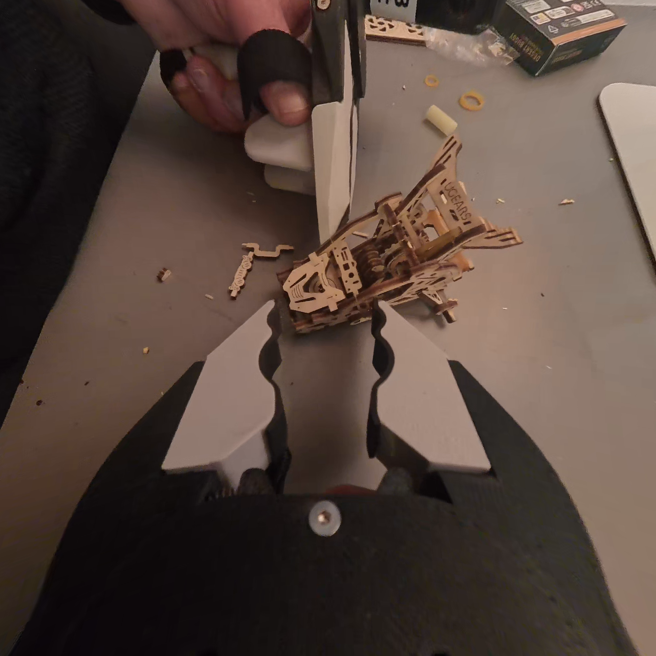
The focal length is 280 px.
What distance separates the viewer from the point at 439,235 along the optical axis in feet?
0.439

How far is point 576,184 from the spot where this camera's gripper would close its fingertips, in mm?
227

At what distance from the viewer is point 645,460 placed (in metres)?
0.152

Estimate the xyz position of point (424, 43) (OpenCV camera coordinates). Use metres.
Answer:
(0.091, -0.269, 0.260)

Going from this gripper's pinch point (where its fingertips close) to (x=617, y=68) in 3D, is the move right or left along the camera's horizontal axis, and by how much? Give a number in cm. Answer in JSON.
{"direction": "right", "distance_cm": 28.0}

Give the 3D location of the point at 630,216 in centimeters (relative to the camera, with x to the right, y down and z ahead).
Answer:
(22.9, -8.4, 20.8)

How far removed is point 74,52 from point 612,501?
0.406 m

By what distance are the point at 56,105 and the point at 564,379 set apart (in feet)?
1.114

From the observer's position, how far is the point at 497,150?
0.223 metres

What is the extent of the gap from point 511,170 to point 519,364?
0.516ft

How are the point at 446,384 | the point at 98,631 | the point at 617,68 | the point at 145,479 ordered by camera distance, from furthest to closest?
the point at 617,68, the point at 446,384, the point at 145,479, the point at 98,631

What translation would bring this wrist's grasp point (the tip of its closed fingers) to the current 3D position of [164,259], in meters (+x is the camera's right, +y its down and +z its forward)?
(-0.105, -0.029, 0.023)

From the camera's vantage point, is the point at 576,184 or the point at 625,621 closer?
the point at 625,621

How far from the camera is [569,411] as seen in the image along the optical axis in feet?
0.521

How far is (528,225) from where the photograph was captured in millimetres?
201

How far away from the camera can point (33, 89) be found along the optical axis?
0.149 metres

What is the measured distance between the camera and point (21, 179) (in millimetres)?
143

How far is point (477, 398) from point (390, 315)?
48 millimetres

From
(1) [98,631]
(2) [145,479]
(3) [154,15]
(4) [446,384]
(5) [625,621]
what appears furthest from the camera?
(3) [154,15]

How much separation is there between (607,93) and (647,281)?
0.191 m

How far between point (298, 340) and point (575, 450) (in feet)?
0.546

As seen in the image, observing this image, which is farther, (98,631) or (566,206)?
(566,206)

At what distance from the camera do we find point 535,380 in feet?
0.538

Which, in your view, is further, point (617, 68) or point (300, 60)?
point (617, 68)

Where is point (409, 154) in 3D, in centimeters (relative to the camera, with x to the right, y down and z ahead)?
(6.4, -13.6, 21.7)

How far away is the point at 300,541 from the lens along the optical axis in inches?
1.83

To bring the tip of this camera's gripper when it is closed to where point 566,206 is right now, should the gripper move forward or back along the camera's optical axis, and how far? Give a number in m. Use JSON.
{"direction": "forward", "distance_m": 0.056}
